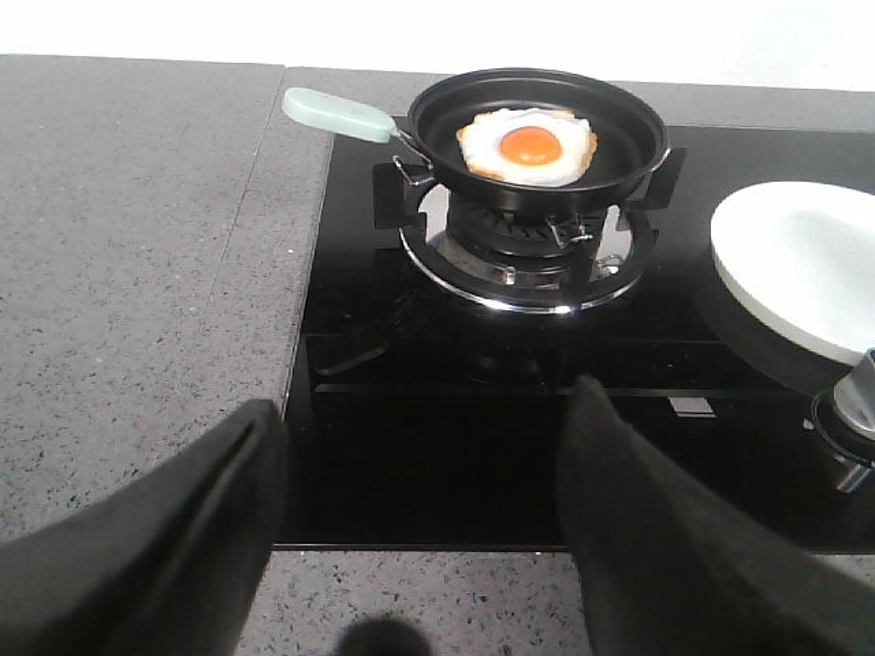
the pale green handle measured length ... 3 inches
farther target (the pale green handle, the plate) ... the plate
